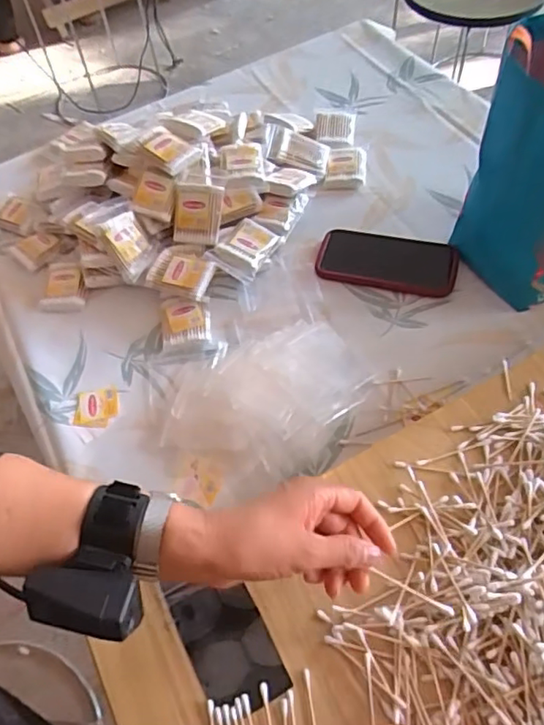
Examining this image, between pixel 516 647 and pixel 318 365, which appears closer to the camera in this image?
pixel 516 647

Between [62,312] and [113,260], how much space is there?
0.096m

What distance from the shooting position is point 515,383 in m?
0.564

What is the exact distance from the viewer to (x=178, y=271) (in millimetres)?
706

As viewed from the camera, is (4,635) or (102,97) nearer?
(4,635)

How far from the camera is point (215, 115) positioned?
2.733 ft

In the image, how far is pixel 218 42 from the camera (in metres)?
2.018

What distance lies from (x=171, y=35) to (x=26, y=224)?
1.605m

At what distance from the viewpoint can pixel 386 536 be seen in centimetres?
43.7

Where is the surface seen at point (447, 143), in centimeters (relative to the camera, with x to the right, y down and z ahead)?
(26.8, -33.6, 88.4)

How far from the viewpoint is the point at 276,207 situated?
77.5 cm

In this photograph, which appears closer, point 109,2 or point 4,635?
point 4,635

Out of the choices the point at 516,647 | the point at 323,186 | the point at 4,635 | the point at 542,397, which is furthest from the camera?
the point at 4,635

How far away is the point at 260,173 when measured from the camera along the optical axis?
29.95 inches

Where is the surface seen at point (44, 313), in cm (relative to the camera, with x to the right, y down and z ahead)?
(-29.0, -6.2, 73.5)

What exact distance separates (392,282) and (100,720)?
2.594 feet

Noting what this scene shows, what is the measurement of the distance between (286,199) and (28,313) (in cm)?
36.6

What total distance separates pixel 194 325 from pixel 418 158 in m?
0.443

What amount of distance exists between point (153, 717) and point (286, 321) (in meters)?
0.422

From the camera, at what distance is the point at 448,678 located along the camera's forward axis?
0.420 meters

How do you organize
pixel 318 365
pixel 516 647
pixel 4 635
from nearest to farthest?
pixel 516 647
pixel 318 365
pixel 4 635

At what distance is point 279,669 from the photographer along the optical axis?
43.8 cm

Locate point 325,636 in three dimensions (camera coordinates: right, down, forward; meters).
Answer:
(0.041, 0.213, 0.448)
